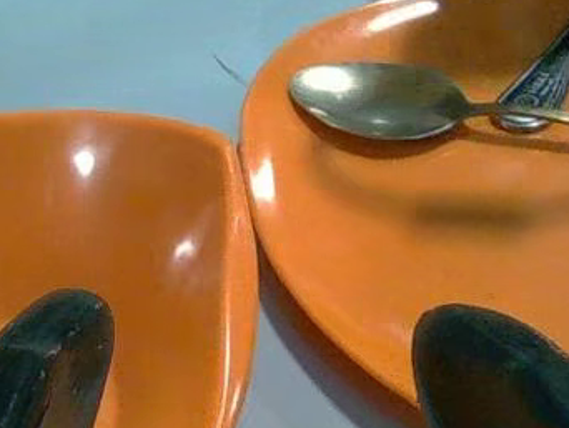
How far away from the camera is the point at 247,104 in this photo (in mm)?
259

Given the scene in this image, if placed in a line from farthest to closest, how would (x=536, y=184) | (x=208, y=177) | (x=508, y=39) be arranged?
(x=508, y=39) > (x=536, y=184) > (x=208, y=177)

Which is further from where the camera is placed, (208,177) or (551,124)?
(551,124)

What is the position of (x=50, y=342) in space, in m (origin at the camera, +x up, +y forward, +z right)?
(-0.015, 0.078, -0.028)

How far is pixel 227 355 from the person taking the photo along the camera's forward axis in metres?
0.138

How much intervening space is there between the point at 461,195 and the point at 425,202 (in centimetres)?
1.1

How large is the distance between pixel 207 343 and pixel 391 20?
18.4 cm

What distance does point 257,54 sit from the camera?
1.025ft

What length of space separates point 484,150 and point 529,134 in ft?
0.052

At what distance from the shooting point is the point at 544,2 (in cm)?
28.0

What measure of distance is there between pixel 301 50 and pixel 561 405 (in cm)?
22.6

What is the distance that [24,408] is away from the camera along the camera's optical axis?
0.214 feet

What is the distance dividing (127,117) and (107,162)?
1.5 centimetres

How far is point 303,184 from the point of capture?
0.231m

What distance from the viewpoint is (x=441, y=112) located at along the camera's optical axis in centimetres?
24.0

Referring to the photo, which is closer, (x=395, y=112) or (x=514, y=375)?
(x=514, y=375)

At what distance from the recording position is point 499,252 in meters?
0.203

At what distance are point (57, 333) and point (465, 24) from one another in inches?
9.41

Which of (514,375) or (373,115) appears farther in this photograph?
(373,115)

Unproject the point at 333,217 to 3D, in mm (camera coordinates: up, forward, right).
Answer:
(-2, 219, 15)

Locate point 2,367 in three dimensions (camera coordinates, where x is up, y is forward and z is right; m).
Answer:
(-0.017, 0.070, -0.031)

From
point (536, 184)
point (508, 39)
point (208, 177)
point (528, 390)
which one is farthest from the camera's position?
point (508, 39)

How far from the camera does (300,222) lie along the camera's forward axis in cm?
21.7
